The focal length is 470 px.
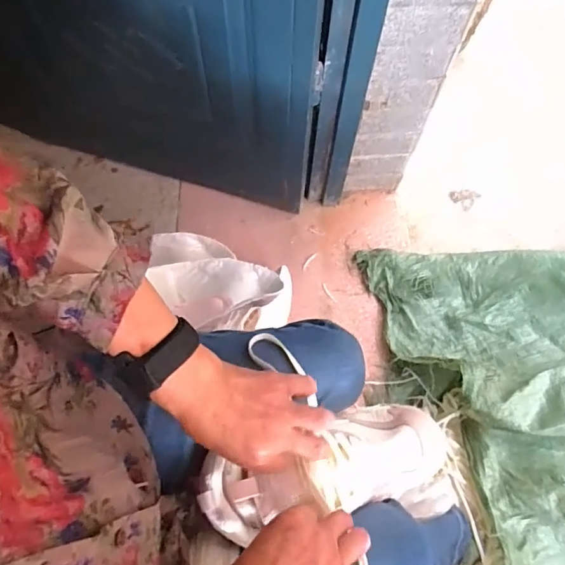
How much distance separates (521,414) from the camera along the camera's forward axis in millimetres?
737

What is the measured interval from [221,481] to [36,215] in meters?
0.28

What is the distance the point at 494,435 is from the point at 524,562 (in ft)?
0.61

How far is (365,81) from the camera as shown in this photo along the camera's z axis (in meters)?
0.75

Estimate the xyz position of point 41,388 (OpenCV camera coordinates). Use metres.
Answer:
(-0.170, 0.075, 0.332)

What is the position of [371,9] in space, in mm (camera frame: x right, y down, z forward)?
(120, -366, 633)

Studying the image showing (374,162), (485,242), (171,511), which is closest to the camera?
(171,511)

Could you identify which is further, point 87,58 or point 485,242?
point 485,242

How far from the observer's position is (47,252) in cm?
27.9

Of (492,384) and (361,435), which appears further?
(492,384)

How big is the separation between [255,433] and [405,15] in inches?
24.05

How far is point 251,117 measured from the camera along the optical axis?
89.0cm

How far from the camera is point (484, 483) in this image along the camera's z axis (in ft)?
2.40

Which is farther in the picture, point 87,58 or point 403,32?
point 87,58

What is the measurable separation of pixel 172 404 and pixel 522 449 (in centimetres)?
67.0

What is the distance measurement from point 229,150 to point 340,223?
0.942ft

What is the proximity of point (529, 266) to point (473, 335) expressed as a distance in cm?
16.3

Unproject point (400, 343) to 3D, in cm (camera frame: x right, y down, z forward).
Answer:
(23.2, 12.0, 92.3)

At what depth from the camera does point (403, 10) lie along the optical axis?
25.95 inches

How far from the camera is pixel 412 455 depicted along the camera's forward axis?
45.0cm

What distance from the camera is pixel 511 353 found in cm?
86.5

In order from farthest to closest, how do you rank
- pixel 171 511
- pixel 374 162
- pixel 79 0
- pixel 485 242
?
1. pixel 485 242
2. pixel 374 162
3. pixel 79 0
4. pixel 171 511

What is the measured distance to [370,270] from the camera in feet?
3.21
